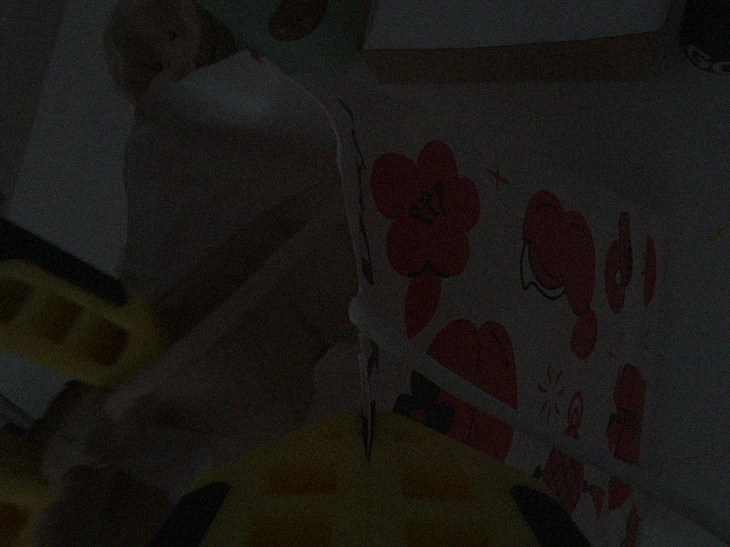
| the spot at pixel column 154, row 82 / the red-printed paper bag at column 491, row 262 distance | 0.355 m. |
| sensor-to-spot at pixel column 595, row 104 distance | 0.325 m. |
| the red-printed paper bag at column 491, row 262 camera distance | 0.153 m. |
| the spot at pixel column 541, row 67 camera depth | 0.322 m. |
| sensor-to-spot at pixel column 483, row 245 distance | 0.150 m. |
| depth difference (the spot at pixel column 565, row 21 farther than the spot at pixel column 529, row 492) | 0.229 m. |
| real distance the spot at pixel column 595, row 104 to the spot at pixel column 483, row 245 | 0.247 m. |
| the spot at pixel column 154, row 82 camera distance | 0.380 m. |
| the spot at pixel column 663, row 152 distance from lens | 0.305 m. |
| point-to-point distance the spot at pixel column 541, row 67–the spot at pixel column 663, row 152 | 0.103 m. |
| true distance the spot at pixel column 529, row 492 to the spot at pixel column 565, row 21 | 0.322 m. |
